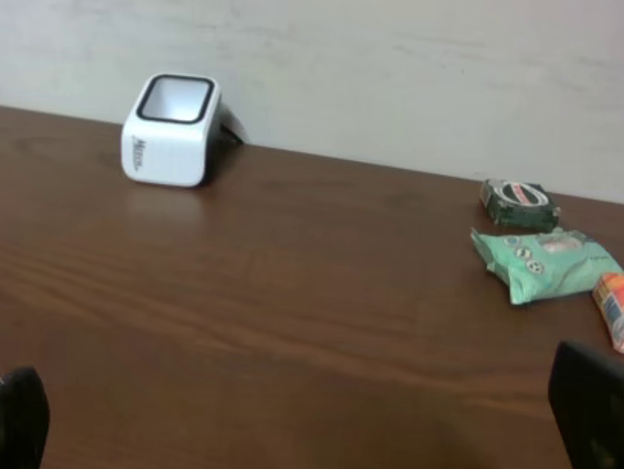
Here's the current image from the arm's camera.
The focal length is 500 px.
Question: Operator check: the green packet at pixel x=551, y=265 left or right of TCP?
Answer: Right.

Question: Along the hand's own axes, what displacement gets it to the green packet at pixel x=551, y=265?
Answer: 21.2 cm to the right, 12.7 cm down, 27.2 cm forward.

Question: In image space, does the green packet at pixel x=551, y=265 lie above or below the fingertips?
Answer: Above.

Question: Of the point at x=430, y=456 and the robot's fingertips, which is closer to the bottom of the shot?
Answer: The point at x=430, y=456.

